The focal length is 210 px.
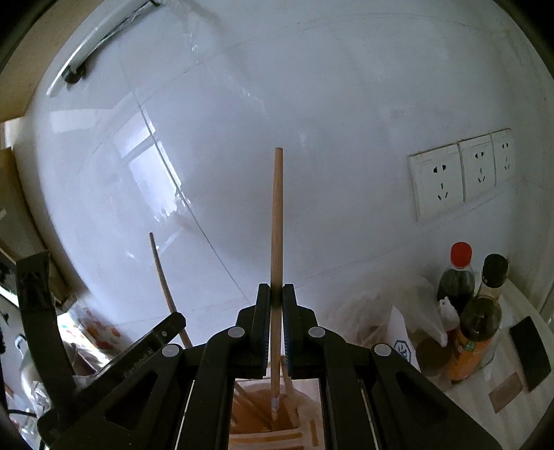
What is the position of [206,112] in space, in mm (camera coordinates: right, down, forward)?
(-71, -125, 183)

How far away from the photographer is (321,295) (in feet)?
0.926

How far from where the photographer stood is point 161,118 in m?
0.184

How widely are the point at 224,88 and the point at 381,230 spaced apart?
0.237 meters

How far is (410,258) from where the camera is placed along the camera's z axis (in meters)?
0.252

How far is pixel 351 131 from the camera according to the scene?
7.42 inches

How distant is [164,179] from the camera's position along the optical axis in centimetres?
21.6

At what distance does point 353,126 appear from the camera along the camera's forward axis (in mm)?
186

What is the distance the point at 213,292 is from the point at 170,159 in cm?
18.8

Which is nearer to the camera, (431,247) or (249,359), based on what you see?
(249,359)

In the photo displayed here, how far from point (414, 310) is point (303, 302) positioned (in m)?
0.164

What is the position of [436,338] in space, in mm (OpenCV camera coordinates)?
(207, 133, 192)

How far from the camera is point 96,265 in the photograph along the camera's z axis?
0.929 feet

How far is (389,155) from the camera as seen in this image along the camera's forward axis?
0.196m

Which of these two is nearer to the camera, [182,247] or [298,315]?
[298,315]

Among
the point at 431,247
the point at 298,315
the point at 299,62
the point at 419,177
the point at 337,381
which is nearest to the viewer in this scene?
the point at 337,381

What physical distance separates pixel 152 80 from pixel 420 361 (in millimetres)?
474

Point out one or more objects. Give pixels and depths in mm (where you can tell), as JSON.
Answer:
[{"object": "pale counter", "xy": [519, 381]}, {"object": "white bag", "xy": [416, 322], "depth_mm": 231}, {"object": "white tiled wall", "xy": [312, 104], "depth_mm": 179}]
